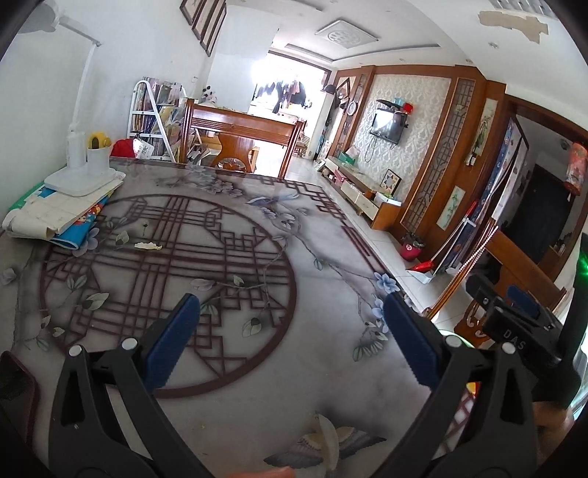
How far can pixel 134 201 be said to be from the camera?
0.40m

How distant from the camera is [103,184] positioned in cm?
35.7

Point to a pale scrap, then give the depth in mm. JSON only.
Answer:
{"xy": [148, 245], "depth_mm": 311}

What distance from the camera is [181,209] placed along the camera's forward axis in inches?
16.88

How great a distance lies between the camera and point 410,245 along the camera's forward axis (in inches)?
85.86

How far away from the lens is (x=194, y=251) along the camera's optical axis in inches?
13.48

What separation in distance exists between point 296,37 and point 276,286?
460.1cm

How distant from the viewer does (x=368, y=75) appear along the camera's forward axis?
3387mm

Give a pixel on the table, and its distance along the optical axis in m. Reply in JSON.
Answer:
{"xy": [257, 368], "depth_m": 0.213}

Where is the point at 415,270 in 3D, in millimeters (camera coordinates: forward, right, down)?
(1981, 1217, 392)

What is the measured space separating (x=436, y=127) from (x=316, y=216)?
255.4cm

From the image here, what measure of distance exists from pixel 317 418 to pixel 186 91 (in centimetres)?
258.5

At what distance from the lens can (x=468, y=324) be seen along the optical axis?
0.56 m

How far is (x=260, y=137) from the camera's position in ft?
2.40

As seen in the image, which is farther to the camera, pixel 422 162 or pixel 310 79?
pixel 310 79

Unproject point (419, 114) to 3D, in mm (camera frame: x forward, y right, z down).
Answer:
(2423, 1720, -1583)

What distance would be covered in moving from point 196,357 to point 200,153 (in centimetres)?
164.9

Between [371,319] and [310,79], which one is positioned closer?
[371,319]

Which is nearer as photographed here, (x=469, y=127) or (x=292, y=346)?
(x=292, y=346)
